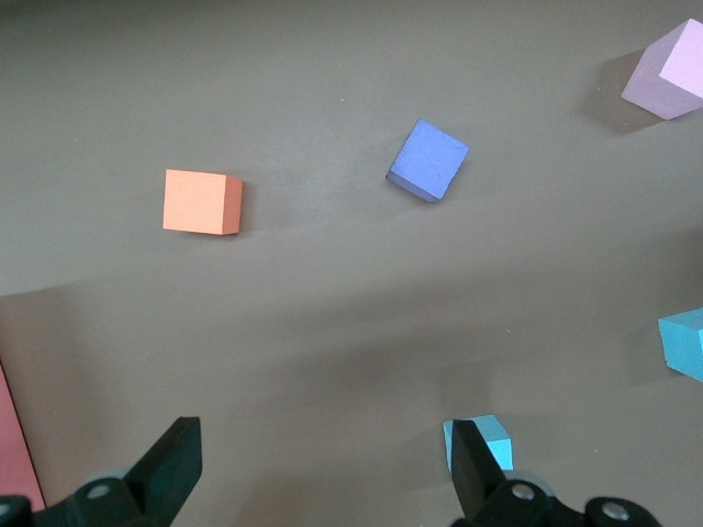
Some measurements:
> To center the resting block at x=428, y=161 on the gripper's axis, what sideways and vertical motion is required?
To center the resting block at x=428, y=161 on the tool axis, the gripper moves 0.082 m to the right and 0.144 m up.
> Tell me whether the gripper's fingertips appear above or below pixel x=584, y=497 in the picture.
The gripper's fingertips appear above pixel x=584, y=497 in the picture.
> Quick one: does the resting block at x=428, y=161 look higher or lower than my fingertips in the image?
In the image, the resting block at x=428, y=161 appears higher than the fingertips.
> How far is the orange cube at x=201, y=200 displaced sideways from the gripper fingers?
For the orange cube at x=201, y=200: 0.142 m to the left.
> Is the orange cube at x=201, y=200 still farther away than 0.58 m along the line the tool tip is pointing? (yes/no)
No.
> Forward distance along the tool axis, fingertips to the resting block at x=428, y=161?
Looks like 0.267 m.
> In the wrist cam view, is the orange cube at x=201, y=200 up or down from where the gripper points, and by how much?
It's 0.107 m up.
